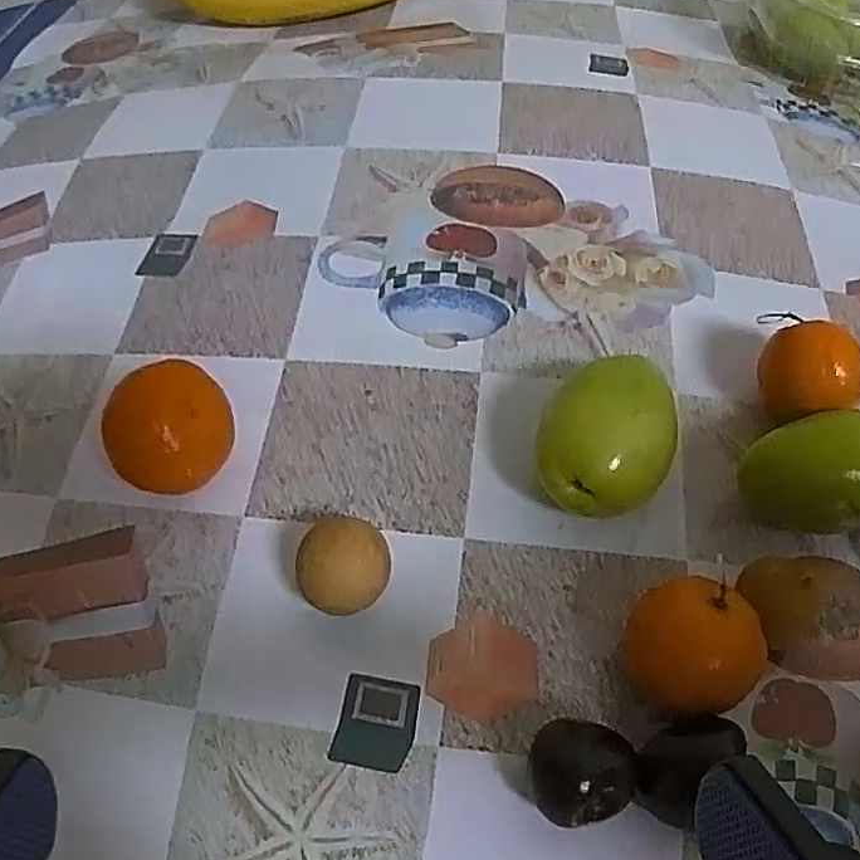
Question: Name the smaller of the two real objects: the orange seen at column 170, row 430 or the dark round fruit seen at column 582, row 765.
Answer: dark round fruit

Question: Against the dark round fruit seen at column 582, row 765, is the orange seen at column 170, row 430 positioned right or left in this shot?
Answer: left

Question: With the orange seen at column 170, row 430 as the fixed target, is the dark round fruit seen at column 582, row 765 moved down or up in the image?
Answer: up

